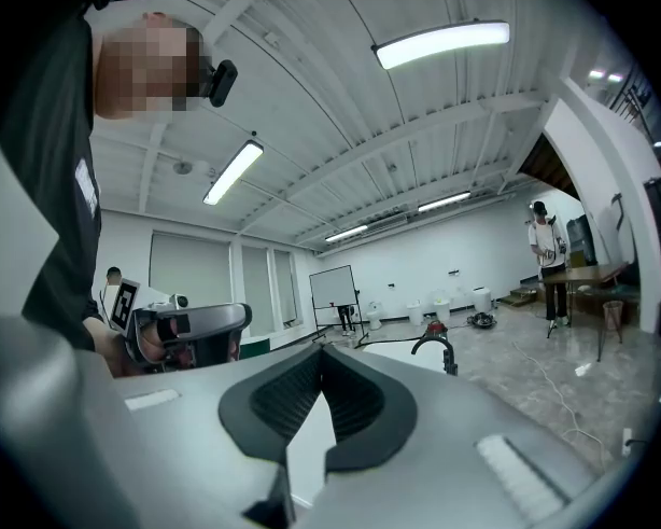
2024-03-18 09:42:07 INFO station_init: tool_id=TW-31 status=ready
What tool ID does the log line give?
The log line gives the tool ID as TW-31.
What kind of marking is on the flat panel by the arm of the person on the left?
A black-and-white square marker pattern
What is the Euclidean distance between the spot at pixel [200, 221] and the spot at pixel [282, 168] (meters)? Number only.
1.88
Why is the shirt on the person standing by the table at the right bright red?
It isn't red; it's white.
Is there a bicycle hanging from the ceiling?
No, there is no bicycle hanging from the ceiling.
